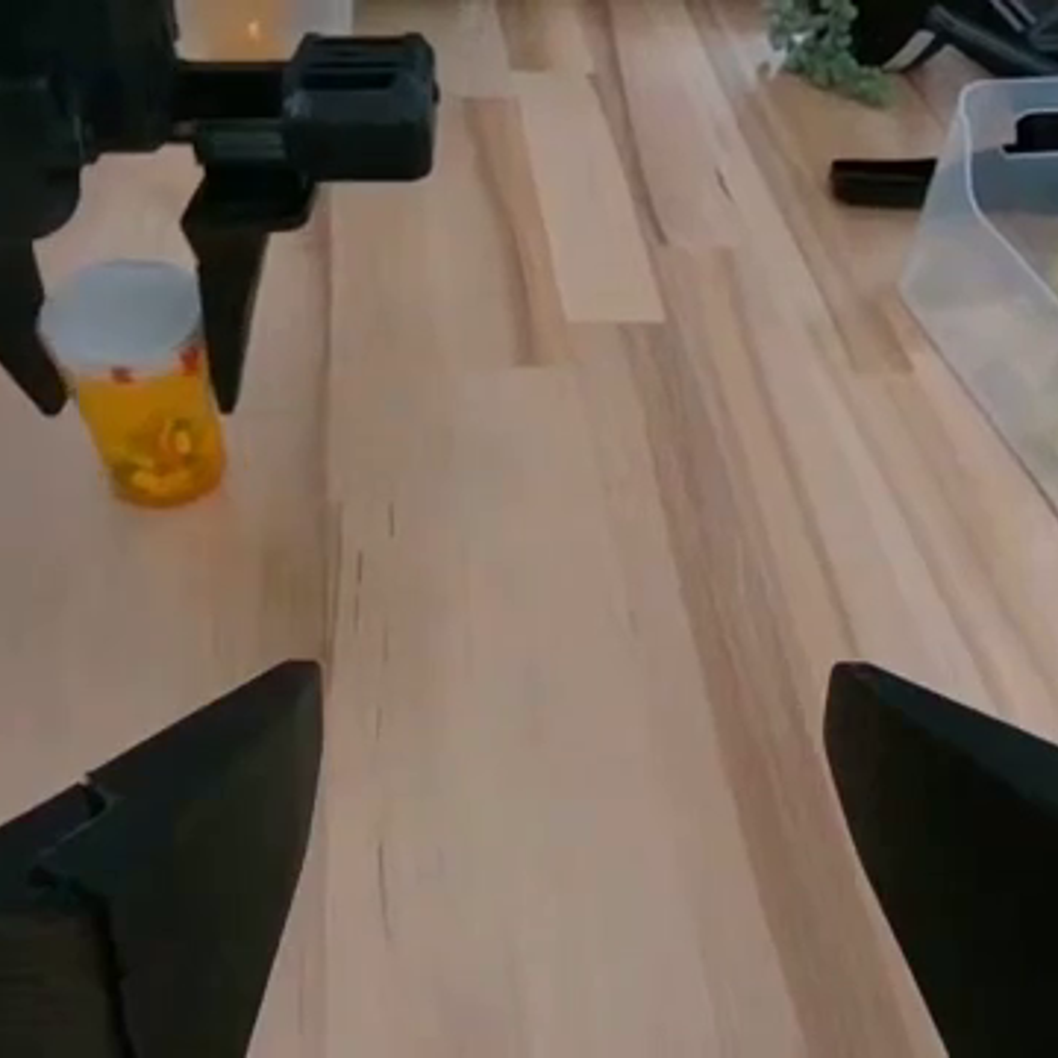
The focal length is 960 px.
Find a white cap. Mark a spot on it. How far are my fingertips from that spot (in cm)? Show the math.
Where the fingertips would meet: pixel (591, 698), depth: about 10.9 cm
White cap: pixel (121, 318), depth: about 26.4 cm
Forward = object depth - fingertip depth = 26.4 - 10.9 = 15.5 cm
Right of the fingertips: about -11.5 cm
Down from the fingertips: about -7.9 cm
Straight-line distance = sqrt(forward^2 + right^2 + down^2) = sqrt(15.5^2 + (-11.5)^2 + (-7.9)^2) = 20.9 cm
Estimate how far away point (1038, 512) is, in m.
0.339
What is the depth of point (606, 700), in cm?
27.9
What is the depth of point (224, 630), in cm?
28.3
